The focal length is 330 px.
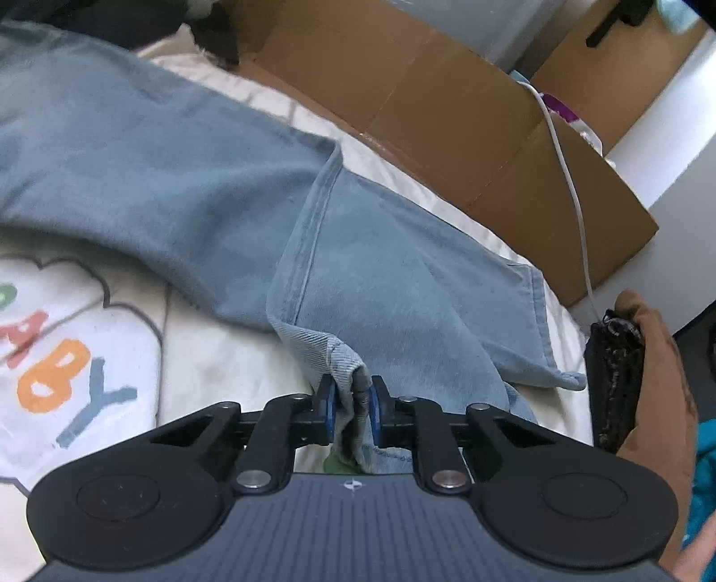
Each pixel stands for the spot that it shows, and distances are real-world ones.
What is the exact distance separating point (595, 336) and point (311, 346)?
17.51 inches

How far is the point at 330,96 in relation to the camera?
1.589 ft

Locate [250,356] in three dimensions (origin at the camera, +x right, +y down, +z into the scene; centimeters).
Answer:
(-5.6, 2.1, 16.9)

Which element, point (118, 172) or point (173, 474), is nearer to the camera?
point (173, 474)

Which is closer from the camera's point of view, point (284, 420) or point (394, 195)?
point (284, 420)

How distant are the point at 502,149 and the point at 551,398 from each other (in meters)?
0.347

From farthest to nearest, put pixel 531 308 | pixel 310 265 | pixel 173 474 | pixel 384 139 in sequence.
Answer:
pixel 384 139 > pixel 531 308 > pixel 310 265 > pixel 173 474

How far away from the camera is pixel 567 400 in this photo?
29.8 centimetres

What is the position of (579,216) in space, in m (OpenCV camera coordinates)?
(0.311, -0.140, 0.390)

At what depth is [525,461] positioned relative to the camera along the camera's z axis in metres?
0.060

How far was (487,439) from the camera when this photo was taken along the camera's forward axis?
0.238ft

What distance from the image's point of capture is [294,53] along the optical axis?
46.5 centimetres

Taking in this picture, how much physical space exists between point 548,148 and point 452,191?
16.7cm

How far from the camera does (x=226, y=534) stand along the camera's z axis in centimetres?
4.3

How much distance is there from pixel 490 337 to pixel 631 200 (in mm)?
345

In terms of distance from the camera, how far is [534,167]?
0.404 meters

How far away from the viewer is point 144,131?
0.656 ft

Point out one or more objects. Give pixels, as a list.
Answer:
- white cable (566, 170)
- bed cover (54, 367)
- brown garment (649, 358)
